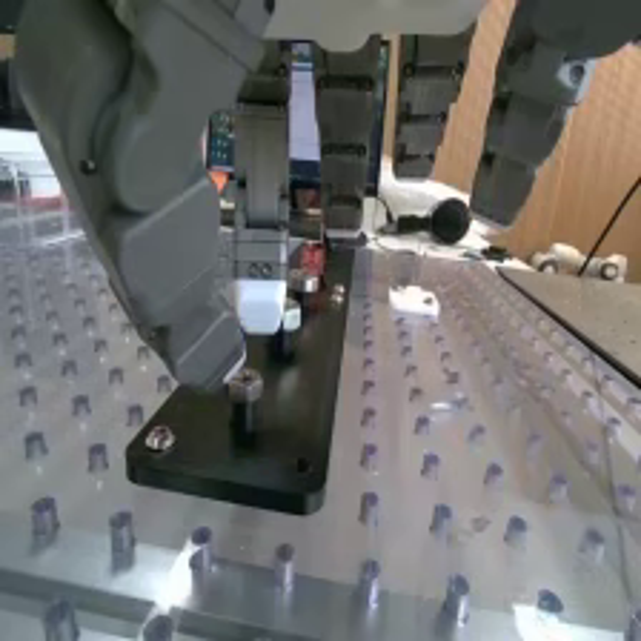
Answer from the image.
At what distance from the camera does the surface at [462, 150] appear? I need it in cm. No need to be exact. 258
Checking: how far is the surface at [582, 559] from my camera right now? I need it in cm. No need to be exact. 12
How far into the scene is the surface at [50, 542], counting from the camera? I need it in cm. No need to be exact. 11
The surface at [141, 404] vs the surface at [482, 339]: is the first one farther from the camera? no
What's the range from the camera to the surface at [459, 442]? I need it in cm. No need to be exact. 17
